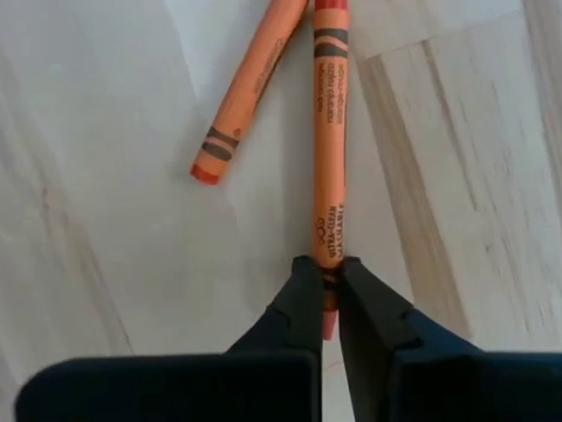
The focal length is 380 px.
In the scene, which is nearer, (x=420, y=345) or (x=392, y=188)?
(x=420, y=345)

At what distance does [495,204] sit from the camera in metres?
0.097

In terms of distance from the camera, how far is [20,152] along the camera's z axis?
111 mm

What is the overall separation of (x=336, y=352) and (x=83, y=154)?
0.093 m

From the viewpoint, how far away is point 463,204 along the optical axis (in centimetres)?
9.8

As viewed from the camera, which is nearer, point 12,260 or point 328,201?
point 328,201

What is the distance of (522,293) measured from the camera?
0.102 metres

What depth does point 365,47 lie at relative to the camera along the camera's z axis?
0.093 m

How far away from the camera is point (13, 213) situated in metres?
0.116

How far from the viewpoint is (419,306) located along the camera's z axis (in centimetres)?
10.6

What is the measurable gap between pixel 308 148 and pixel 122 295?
0.072 meters

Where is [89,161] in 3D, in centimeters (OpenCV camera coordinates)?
(-5.4, -1.4, 10.9)

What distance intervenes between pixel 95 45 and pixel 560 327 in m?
0.149

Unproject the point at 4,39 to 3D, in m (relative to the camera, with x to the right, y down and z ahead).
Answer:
(-0.074, -0.046, 0.105)

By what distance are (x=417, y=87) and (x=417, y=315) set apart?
0.057 metres

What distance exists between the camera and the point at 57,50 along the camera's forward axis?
0.340 ft

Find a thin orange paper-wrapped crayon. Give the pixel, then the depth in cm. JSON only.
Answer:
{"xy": [327, 152], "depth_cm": 9.5}
